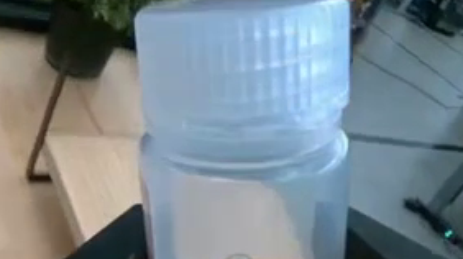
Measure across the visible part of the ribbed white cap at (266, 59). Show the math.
Physical size ≈ 3.2 cm
Opposite edges: (138, 64), (348, 57)
Size in the image = √((348 - 138)² + (64 - 57)²) = 210 px
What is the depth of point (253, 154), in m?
0.077
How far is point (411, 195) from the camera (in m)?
2.654
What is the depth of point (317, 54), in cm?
7.6
